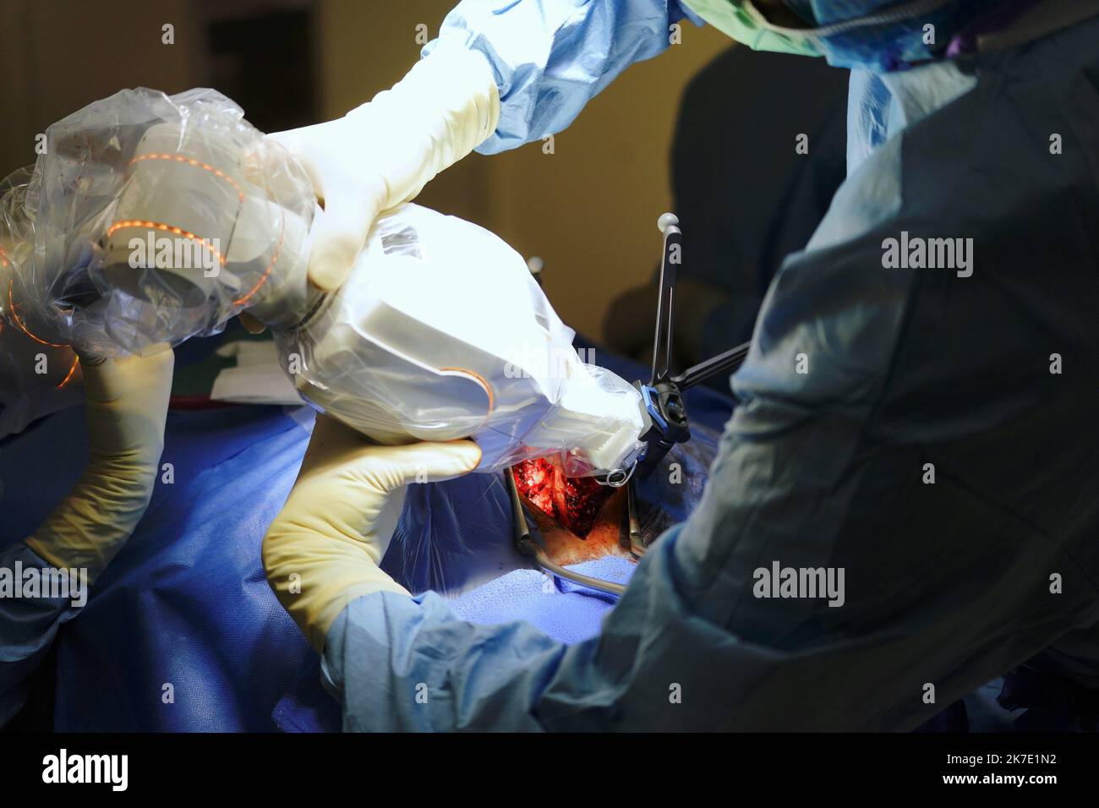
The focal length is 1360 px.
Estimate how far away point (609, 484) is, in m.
1.09
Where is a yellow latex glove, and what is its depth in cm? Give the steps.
Location: (392, 150)
Edges: (245, 319), (483, 55)
Span in pixels = √((483 − 245)² + (319 − 55)²) = 355 px
True span ≈ 25.0 cm
Depth = focal length × true span ÷ span in pixels = 1360 × 25.0 ÷ 355 = 95.8 cm
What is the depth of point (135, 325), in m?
0.87
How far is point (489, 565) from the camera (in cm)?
103.8
